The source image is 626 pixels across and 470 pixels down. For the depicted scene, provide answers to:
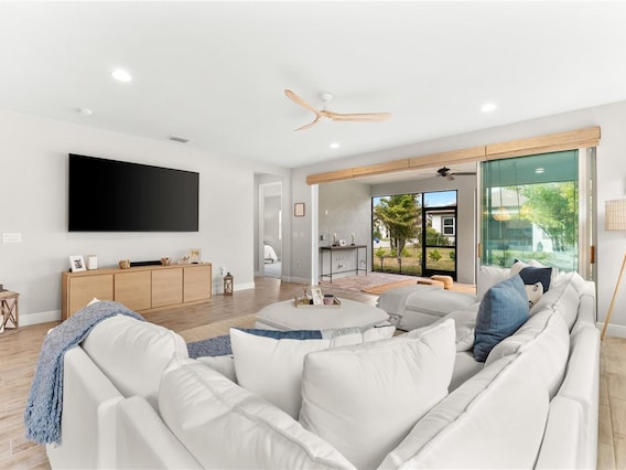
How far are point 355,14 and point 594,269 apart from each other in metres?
3.89

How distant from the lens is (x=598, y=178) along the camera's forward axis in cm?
373

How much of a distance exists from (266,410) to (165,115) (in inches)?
159

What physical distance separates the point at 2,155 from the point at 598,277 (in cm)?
704

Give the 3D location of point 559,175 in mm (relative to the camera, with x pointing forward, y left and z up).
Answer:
(4102, -3068, 736)

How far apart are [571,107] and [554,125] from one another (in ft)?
0.85

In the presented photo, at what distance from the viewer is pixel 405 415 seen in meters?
0.81

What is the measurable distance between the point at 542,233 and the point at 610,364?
1.83m

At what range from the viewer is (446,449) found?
650mm

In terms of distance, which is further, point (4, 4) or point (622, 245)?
point (622, 245)

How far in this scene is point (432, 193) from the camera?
837 cm

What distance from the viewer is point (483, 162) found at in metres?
4.70

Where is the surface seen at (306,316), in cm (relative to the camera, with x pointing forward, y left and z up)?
(289, 5, -72)

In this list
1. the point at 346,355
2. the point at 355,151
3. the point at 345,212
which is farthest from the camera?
the point at 345,212

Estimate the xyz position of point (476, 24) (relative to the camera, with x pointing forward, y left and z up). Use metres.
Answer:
(2.24, -1.12, 1.44)

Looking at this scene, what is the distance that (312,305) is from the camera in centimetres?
319

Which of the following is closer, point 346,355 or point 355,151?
point 346,355

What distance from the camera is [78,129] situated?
169 inches

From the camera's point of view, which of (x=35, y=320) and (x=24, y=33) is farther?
(x=35, y=320)

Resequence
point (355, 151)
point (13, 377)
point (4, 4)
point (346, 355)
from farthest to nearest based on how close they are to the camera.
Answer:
1. point (355, 151)
2. point (13, 377)
3. point (4, 4)
4. point (346, 355)

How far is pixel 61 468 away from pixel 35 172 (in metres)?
3.91

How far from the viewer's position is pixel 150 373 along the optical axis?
3.47 feet

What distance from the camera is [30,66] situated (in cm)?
277
